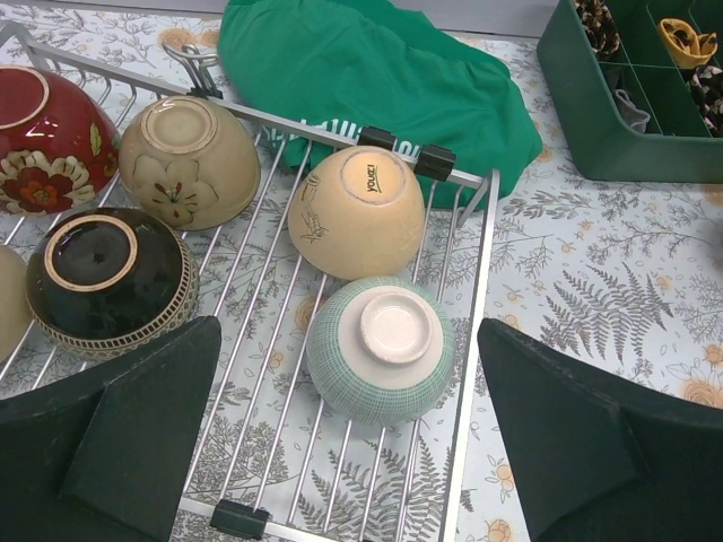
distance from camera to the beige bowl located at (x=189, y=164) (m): 0.314
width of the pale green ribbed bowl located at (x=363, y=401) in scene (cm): 10.2
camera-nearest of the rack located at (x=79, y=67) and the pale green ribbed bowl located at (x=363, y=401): pale green ribbed bowl
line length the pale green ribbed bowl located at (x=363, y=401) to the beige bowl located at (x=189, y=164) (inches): 8.1
